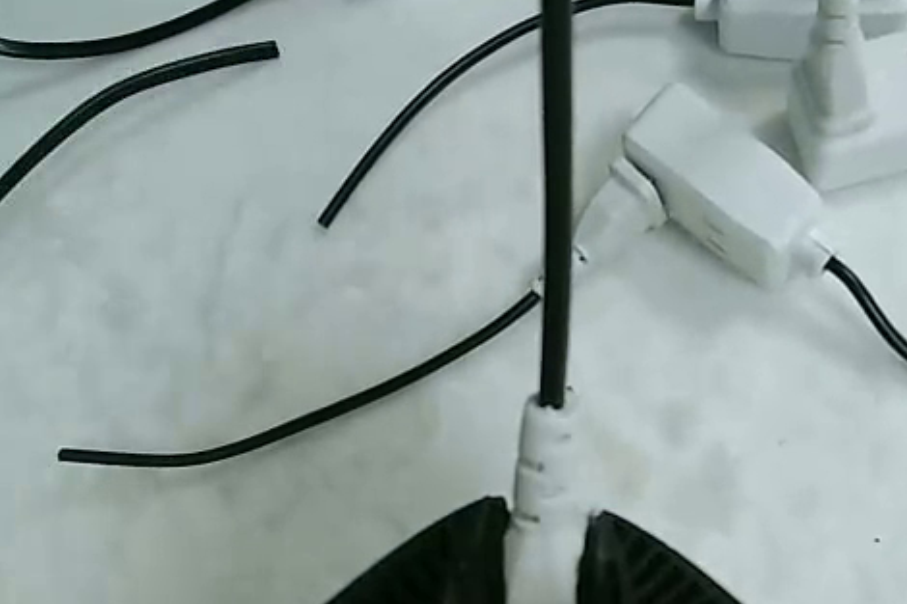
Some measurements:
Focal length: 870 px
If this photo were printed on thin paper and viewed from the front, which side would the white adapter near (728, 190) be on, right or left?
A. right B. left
A.
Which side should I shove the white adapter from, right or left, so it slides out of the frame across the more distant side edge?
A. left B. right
B.
